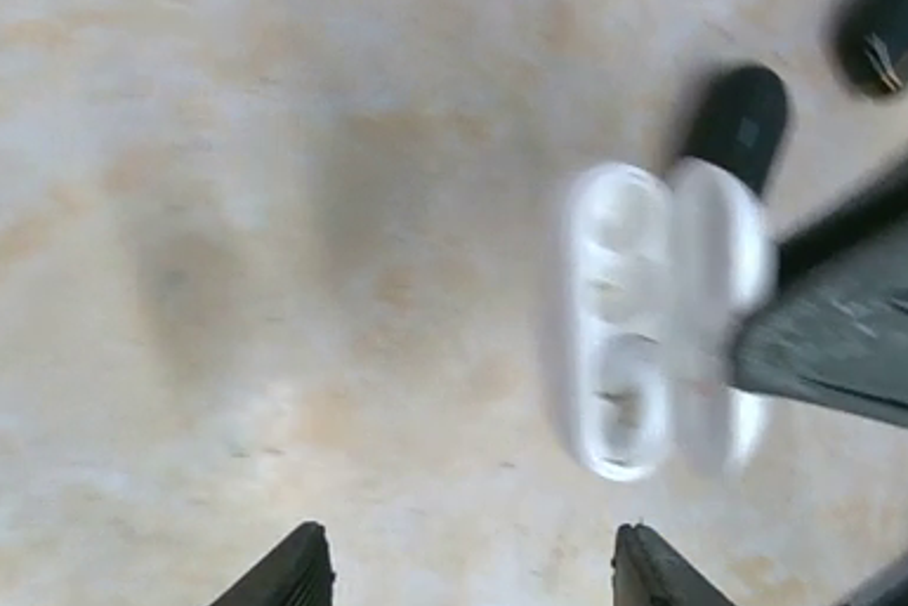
(1) What's the span of the white charging case at column 668, row 253 along its longest direction?
Solution: 0.061 meters
(2) will need to grip the white charging case at column 668, row 253, how wide is it
Solution: 0.036 meters
(3) distance camera the white charging case at column 668, row 253
Solution: 0.210 meters
